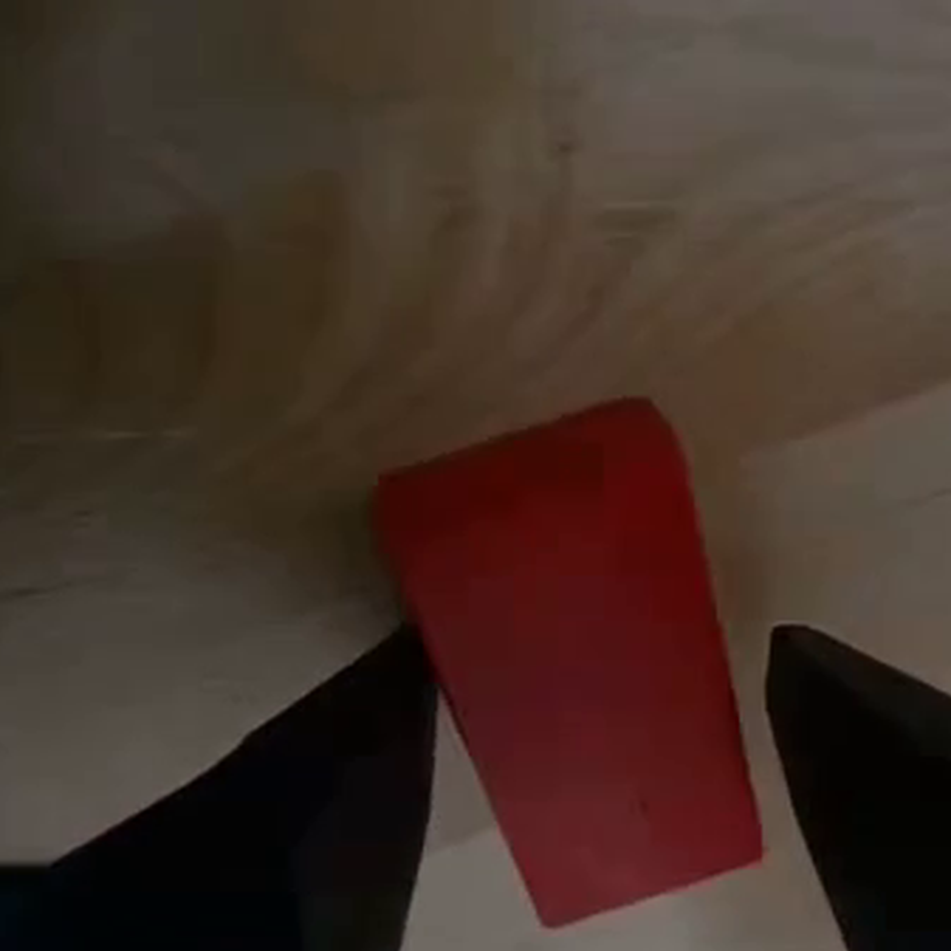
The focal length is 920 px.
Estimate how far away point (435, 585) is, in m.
0.087
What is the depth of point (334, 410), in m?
0.088
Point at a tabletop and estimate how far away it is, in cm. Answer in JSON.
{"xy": [35, 709], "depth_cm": 9.8}
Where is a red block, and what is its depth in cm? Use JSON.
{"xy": [579, 653], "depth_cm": 9.2}
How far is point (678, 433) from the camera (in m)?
0.096
